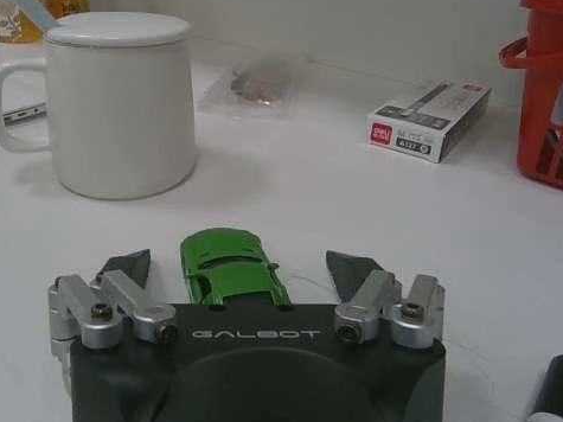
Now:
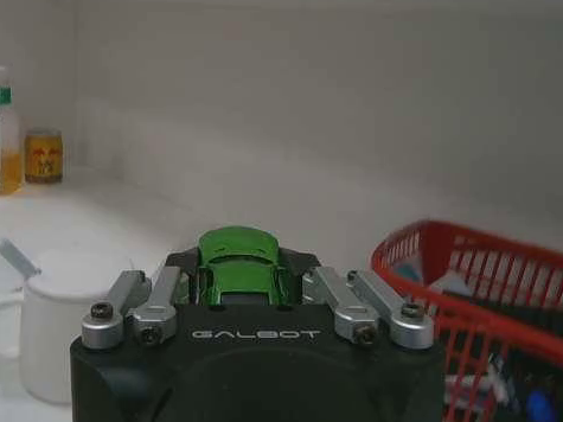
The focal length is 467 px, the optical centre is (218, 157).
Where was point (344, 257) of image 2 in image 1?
[438, 67]
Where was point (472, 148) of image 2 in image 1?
out of view
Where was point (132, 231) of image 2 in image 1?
hidden
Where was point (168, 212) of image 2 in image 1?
[215, 49]
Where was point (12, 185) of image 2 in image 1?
[34, 31]
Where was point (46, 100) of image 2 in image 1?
out of view
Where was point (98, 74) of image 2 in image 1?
out of view
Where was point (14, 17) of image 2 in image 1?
out of view
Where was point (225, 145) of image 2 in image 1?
out of view
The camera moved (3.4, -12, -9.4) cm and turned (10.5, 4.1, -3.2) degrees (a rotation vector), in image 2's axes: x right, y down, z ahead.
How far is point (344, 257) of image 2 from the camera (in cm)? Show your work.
Match in image 1: (438, 67)
Lens distortion: small
With the camera's turn undone = (438, 67) rotated by (-10.5, -4.1, 3.2) degrees = (397, 166)
Disparity in y = 166 - 257 = -91 px
Pixels from centre = 166 - 157 = 9 px
Depth = (focal length × move down - pixels from centre × move ahead) / disparity = (467 × (-12) - 9 × (-9.4)) / (-91) = (-5604 - (-84.6)) / (-91) = -5519.4 / (-91) = 60.7 cm
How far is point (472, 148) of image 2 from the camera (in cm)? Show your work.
Match in image 1: out of view, so can't triangulate
Depth by eye ≈ 48.1 cm
